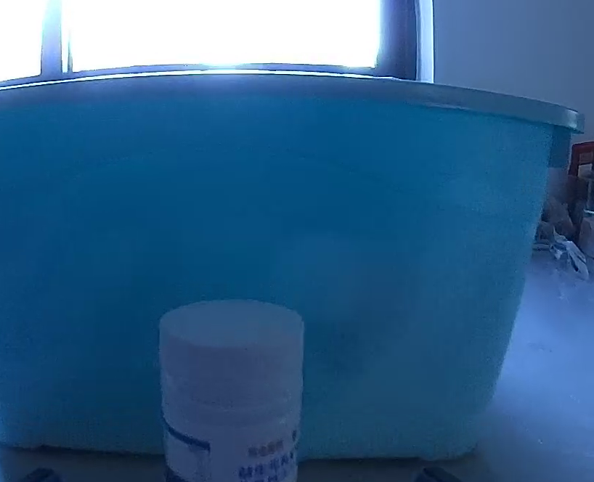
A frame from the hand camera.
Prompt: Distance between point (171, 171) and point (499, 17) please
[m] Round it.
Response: My estimate is 0.94 m.

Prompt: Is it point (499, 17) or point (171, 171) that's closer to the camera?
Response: That's point (171, 171).

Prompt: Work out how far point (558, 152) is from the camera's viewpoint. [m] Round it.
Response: Approximately 0.21 m.

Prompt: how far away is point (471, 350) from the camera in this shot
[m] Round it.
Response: I'd say 0.23 m.

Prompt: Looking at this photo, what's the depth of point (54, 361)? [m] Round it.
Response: It's 0.22 m away.

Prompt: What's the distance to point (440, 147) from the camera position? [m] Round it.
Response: Its depth is about 0.20 m.

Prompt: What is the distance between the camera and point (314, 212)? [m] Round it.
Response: Roughly 0.20 m from the viewpoint.

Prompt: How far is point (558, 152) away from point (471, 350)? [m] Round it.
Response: I'd say 0.09 m.

